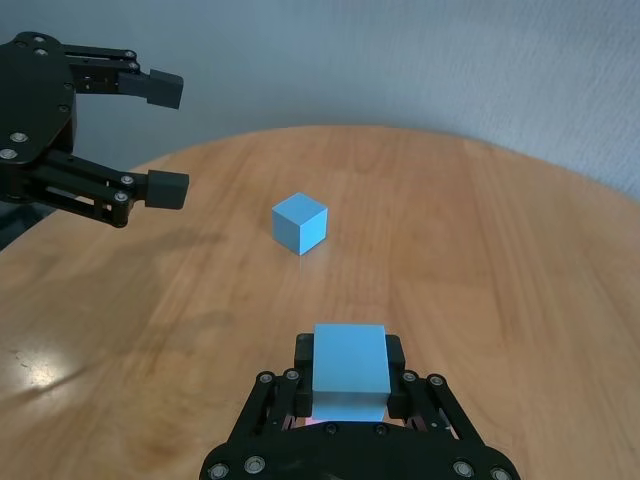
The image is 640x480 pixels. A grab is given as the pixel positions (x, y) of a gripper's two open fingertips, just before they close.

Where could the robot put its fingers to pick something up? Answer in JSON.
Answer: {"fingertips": [[259, 213], [346, 248]]}

